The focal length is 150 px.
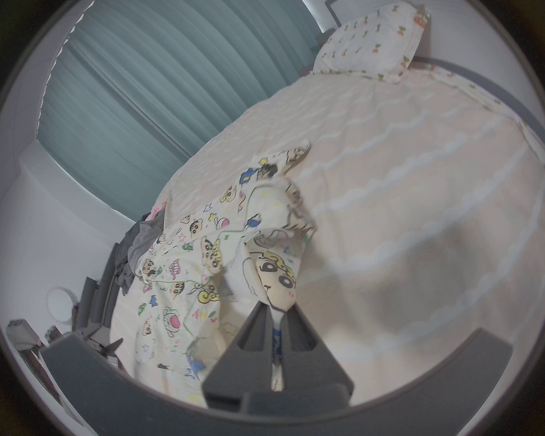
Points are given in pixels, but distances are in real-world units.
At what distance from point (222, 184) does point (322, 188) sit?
11.04 inches

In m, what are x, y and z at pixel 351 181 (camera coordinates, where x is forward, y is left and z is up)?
(0.176, -0.105, 0.048)

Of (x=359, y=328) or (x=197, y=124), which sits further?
(x=197, y=124)

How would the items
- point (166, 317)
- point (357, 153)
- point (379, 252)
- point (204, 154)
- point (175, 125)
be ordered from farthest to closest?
point (175, 125)
point (204, 154)
point (166, 317)
point (357, 153)
point (379, 252)

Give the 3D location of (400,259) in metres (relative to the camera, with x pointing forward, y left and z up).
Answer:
(0.107, -0.119, -0.038)

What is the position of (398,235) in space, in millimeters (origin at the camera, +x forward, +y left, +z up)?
(118, -125, -17)

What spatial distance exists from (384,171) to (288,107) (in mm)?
496

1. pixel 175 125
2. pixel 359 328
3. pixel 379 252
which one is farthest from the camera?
pixel 175 125

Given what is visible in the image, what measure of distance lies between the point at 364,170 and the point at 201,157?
3.124 feet

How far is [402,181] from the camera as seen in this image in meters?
0.135

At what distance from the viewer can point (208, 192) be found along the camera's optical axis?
0.419 meters

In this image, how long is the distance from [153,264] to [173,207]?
0.944 ft

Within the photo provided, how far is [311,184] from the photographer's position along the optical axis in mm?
211

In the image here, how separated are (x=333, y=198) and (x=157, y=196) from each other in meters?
2.194

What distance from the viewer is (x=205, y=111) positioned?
108.0 cm

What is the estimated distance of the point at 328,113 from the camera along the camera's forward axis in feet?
0.986

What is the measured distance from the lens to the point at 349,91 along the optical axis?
31.0cm

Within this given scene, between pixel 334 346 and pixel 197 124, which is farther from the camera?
pixel 197 124

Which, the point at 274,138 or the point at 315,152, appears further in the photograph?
the point at 274,138

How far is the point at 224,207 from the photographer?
0.979 ft

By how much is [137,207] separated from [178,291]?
2329mm

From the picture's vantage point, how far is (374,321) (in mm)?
94

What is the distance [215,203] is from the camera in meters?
0.332
